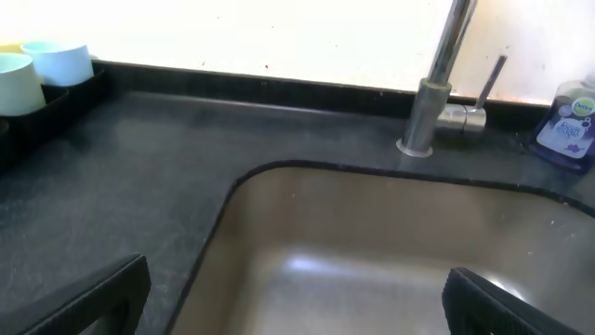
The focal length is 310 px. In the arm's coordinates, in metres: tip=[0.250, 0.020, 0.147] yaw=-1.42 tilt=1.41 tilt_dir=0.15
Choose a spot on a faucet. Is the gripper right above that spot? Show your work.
Faucet: at (444, 64)
Where the gripper would land: below the picture
Gap right in the picture ≈ 0.162 m
Gap up in the picture ≈ 0.292 m
Picture right, in the arm's axes = (cos(yaw), sin(yaw)) = (cos(-1.42), sin(-1.42)) = (0.150, -0.989)
Picture up, in the arm's axes = (-sin(yaw), cos(yaw)) = (0.989, 0.150)
Move = gap right * picture right + gap up * picture up = 0.162 * (0.150, -0.989) + 0.292 * (0.989, 0.150) = (0.313, -0.116) m
New position = tip + move = (0.250, 0.020) + (0.313, -0.116) = (0.563, -0.096) m
Length of the move = sqrt(0.313^2 + (-0.116)^2) = 0.334 m
Lined up (within 0.02 m)? 0.334 >= 0.02, so no
